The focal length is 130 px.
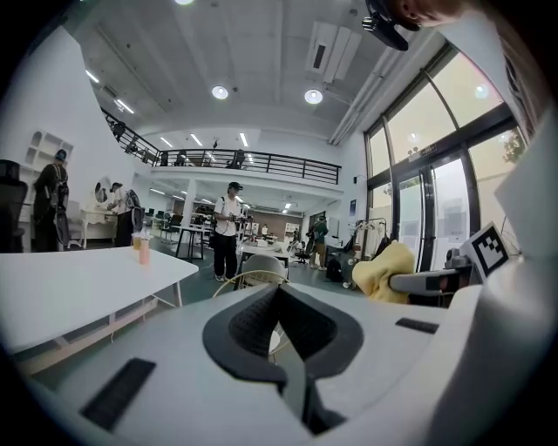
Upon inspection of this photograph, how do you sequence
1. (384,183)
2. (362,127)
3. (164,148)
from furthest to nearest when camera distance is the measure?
(164,148)
(362,127)
(384,183)

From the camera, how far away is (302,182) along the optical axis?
4.46 meters

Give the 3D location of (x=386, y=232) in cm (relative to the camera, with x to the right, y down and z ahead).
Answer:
(250.9, 30.5, 249.6)

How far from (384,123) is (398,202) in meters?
2.31

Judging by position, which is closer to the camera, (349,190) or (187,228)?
(187,228)

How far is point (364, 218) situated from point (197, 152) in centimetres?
663.9

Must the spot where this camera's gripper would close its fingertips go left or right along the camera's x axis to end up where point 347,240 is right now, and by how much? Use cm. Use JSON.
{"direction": "right", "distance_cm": 211.6}

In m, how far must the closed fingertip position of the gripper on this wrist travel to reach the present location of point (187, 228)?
3.11

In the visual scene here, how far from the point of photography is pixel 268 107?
431.9 cm

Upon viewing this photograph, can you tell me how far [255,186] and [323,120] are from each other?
13.527ft

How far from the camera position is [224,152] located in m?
4.75

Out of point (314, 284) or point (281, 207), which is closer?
point (314, 284)

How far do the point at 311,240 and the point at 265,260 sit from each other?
3353mm

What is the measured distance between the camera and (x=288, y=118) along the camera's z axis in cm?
457.9

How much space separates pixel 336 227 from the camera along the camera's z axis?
4469mm

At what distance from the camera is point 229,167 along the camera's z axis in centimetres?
478.2

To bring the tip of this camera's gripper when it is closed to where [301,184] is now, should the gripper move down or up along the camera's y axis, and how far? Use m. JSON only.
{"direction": "up", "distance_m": 1.287}

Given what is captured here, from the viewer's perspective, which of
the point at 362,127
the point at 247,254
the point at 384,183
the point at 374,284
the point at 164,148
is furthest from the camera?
the point at 164,148

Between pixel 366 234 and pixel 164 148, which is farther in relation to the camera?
pixel 164 148

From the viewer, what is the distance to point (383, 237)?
91.63 inches

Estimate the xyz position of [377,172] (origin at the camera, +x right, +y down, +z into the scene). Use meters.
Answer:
(3.050, -1.434, 3.286)

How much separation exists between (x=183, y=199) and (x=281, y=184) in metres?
4.62

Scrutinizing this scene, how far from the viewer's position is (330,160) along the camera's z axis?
16.084ft

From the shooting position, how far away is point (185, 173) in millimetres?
4358

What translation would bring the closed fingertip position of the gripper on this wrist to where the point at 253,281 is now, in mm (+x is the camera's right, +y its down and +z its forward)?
(-266, 611, 1175)

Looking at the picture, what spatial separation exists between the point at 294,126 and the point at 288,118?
45.3 centimetres

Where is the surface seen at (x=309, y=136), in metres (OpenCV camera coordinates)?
(1.360, -3.503, 4.907)
